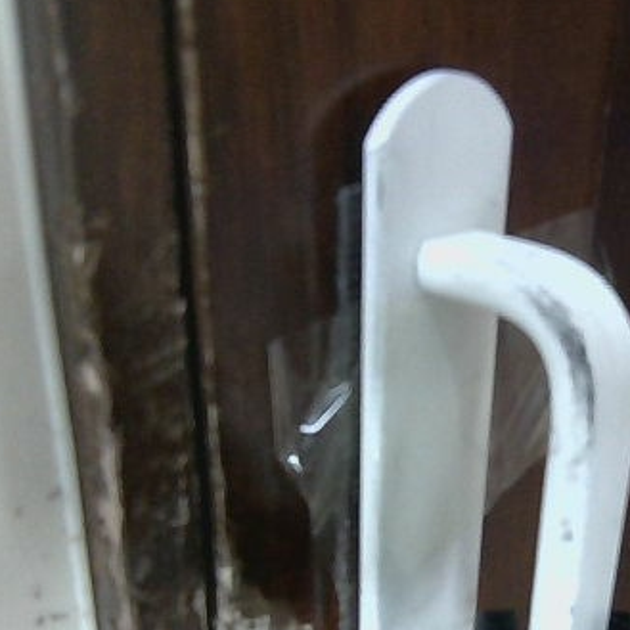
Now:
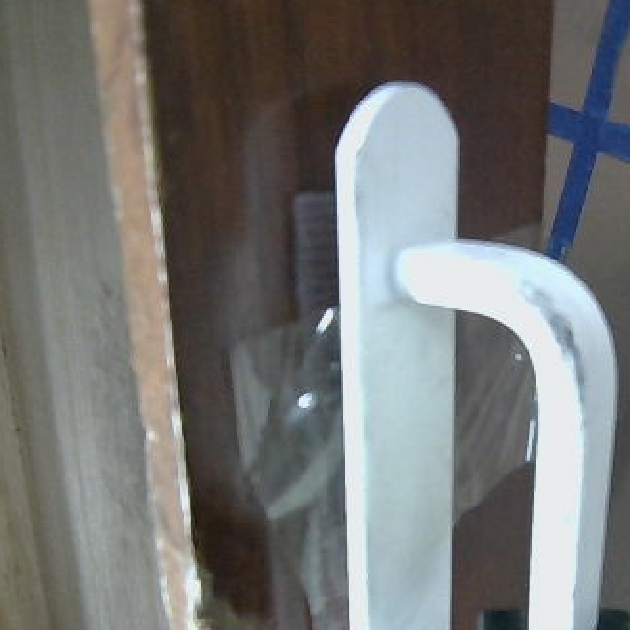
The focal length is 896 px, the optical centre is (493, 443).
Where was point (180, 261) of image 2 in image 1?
moved
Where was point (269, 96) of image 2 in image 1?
moved
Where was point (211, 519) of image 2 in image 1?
moved
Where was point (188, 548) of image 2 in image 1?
moved
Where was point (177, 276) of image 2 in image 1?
moved
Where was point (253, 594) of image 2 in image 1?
moved
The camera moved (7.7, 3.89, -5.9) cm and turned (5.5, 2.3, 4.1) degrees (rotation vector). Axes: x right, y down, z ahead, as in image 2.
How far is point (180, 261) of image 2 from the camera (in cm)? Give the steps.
Same point in image 1: it moved, so can't triangulate
Depth ≈ 11.1 cm
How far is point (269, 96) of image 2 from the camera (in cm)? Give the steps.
Same point in image 1: it moved, so can't triangulate
Depth ≈ 11.3 cm
